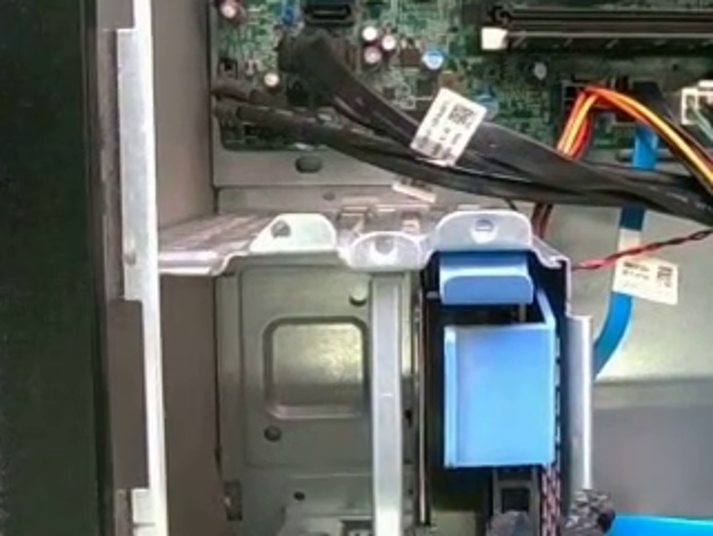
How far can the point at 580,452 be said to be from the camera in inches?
6.83

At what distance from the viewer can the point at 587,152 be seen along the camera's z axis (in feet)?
0.952

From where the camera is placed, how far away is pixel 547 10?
0.277 metres

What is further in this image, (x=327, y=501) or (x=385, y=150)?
(x=327, y=501)

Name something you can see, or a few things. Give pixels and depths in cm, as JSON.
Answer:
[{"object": "blue block", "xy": [496, 370], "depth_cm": 16.2}]

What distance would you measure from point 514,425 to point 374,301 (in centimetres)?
3.5

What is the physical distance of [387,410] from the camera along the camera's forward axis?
16.6cm

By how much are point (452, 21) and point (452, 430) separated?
0.169m

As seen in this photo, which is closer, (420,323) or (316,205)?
(420,323)

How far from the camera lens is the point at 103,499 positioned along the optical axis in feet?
0.501

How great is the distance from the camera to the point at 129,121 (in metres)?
0.149

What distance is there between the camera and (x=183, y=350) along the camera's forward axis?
0.272 m

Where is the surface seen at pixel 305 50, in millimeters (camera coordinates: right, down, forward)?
(-14, -61, 249)

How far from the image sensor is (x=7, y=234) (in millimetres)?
146

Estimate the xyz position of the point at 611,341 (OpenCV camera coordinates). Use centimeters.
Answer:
(7.5, 2.2, 25.3)

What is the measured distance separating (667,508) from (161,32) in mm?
247

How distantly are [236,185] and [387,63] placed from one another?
0.218ft

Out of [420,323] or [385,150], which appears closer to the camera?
[420,323]
